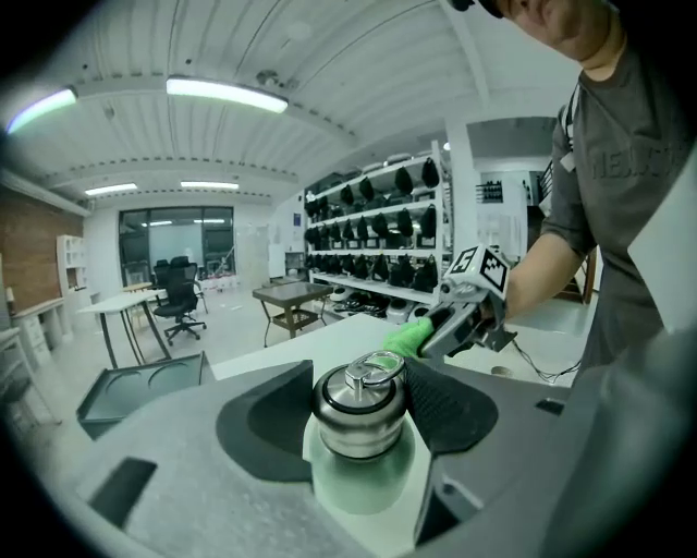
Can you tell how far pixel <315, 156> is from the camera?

Around 2.79 meters.

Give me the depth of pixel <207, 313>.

Around 2.42 meters.

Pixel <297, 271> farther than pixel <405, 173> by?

Around 4.18 meters.

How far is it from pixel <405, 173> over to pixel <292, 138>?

Around 2.18 meters.

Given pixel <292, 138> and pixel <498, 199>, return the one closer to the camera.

Pixel <292, 138>.

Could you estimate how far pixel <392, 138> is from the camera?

Around 1.92 meters.

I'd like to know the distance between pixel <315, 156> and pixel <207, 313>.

Around 3.66 meters.

